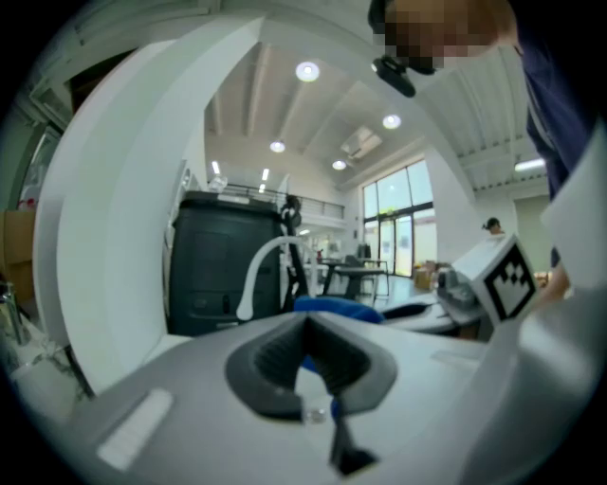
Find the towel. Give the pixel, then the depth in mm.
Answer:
(342, 307), 147 mm

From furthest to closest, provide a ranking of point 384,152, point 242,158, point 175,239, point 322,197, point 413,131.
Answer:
point 322,197 > point 242,158 > point 384,152 > point 413,131 > point 175,239

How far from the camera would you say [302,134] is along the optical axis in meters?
4.966

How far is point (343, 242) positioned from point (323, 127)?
5080 mm

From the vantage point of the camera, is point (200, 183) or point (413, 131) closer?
point (200, 183)

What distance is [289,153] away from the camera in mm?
5797

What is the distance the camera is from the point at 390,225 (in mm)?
5086

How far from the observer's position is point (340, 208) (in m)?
7.111

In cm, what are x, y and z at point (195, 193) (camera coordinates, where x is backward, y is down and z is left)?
(-47.0, -19.7, 43.1)

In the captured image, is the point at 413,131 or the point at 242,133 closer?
the point at 413,131

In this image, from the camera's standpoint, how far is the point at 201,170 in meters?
2.173

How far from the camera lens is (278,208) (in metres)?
0.668

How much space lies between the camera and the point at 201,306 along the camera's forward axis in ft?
1.644

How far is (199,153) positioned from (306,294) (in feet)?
9.496

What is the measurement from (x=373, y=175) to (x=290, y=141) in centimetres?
383.4

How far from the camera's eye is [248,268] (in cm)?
60.8

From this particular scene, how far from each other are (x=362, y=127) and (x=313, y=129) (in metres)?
1.879

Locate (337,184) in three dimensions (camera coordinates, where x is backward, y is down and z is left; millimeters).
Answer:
(-6857, -2998, -1648)
